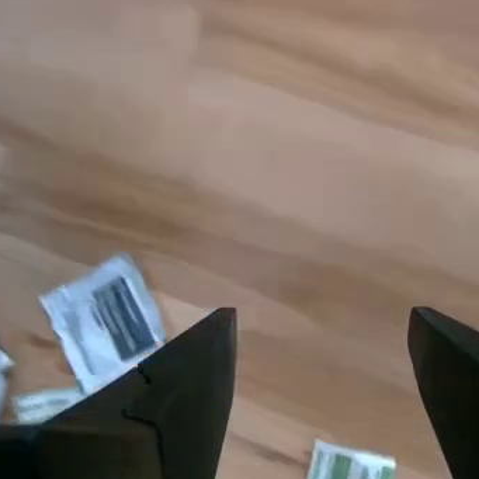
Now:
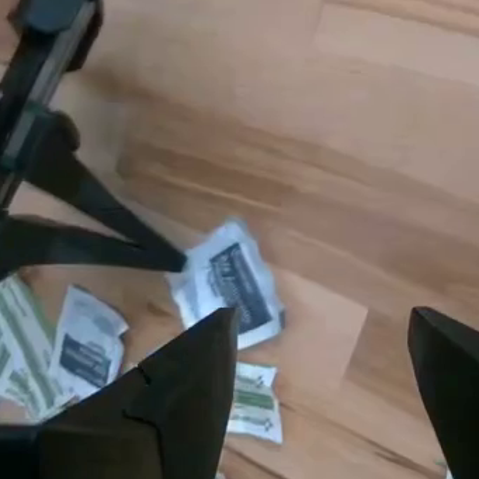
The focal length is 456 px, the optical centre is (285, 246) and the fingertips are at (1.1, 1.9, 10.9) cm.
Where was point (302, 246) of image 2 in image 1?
[189, 279]
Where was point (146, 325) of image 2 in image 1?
[30, 358]
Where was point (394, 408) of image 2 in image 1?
[271, 411]
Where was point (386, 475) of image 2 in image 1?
[267, 471]
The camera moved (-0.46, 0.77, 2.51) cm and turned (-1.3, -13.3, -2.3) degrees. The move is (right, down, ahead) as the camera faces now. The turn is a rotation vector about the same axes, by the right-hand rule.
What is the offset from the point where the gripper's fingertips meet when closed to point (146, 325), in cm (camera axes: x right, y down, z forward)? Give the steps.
In image 1: (30, 358)
Lens distortion: small
Corrected for the turn = (30, 358) rotated by (1.3, 13.3, 2.3) degrees = (152, 330)
Shift in x = 152 - 146 = 6 px, too small to triangulate
Depth by eye ≈ 22.8 cm
Right of the camera = (x - centre x) * depth / focal length = (146 - 285) * 22.8 / 456 = -7.0 cm
Down from the camera = (y - centre y) * depth / focal length = (325 - 246) * 22.8 / 456 = 4.0 cm
From the fingertips = (right, down, depth) - fingertips = (-7.0, 4.0, 22.8) - (1.1, 1.9, 10.9) = (-8.1, 2.1, 11.9) cm
If I closed now, would that point be between the fingertips? no
